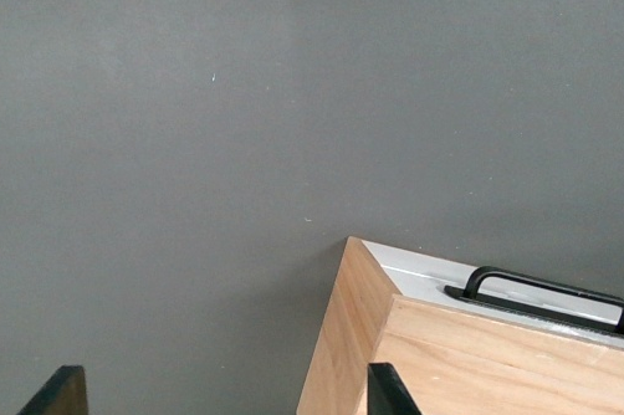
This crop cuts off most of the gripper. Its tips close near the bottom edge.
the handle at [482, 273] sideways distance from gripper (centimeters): right: 22.0
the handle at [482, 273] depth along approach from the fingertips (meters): 0.286
